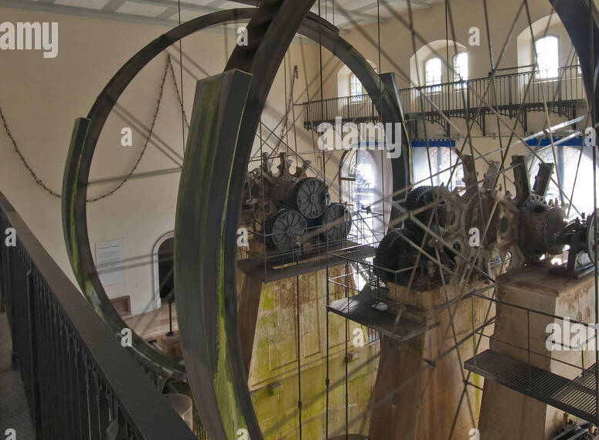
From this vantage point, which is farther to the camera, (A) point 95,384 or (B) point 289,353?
(B) point 289,353

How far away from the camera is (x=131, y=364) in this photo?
3.20ft

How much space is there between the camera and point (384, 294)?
3.82 metres

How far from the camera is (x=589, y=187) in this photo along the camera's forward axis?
6.70 meters

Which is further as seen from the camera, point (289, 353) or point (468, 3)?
point (468, 3)

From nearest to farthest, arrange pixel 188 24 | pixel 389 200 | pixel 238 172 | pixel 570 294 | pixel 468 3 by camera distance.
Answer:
1. pixel 238 172
2. pixel 570 294
3. pixel 389 200
4. pixel 188 24
5. pixel 468 3

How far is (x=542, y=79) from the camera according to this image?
6590 mm

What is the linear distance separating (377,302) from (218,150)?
2517 mm

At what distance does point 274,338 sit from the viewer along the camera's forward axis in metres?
5.15

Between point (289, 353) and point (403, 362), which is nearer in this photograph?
point (403, 362)

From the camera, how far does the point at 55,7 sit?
8560 mm

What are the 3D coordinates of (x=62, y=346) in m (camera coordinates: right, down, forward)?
(-0.55, 0.29, 1.30)

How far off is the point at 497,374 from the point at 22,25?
909 cm

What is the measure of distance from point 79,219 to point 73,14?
561cm

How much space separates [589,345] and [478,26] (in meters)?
6.53

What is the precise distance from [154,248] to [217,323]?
8.67 metres

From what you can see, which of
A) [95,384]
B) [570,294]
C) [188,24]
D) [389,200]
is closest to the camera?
[95,384]

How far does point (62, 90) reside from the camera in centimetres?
888

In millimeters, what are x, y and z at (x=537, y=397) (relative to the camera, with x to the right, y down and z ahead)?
(1167, 867, 2424)

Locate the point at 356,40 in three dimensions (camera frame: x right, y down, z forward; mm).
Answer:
(1272, -3963, 10721)

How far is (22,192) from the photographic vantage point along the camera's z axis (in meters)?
8.72

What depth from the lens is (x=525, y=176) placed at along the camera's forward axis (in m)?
3.28

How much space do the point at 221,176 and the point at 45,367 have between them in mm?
797
